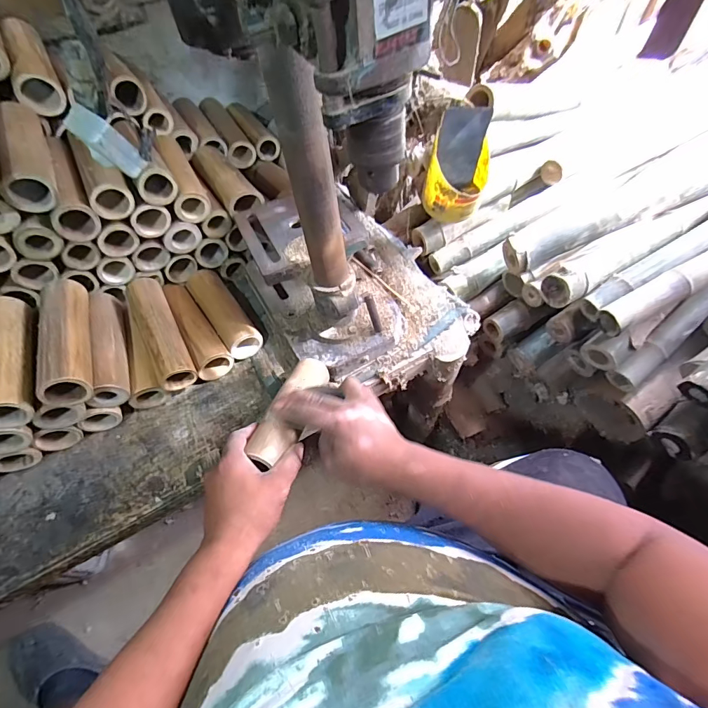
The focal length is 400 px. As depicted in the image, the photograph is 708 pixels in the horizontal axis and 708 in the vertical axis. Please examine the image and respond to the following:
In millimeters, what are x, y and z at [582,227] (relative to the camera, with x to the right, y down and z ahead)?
(394, -218, 685)

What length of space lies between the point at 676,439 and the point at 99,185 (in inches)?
35.60

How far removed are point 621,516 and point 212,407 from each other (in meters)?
0.508

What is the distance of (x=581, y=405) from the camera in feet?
2.521

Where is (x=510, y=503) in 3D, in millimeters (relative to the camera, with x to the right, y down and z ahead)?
(146, 139, 370)

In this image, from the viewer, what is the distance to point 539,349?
2.524 feet

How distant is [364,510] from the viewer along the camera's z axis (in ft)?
3.324

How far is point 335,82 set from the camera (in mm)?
214

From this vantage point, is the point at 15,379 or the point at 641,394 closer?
the point at 15,379

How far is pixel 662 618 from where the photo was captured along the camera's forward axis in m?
0.253

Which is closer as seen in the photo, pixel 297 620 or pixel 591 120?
pixel 297 620

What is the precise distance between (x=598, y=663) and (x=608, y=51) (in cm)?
194.3

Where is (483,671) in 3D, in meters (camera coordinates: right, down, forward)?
(0.078, 0.191, 0.240)

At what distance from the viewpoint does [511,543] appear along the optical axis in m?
0.366

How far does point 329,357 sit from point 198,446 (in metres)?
0.223

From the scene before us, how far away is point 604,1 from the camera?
141.7cm

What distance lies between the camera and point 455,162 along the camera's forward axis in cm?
58.9

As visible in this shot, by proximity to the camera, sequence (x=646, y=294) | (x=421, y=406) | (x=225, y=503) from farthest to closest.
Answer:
(x=421, y=406), (x=646, y=294), (x=225, y=503)

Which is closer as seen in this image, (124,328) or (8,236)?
(8,236)

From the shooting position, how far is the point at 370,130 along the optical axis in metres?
0.258

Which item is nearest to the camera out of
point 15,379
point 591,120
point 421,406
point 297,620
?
point 297,620

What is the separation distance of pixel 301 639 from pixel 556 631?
0.174 metres

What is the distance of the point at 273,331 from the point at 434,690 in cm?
50.6
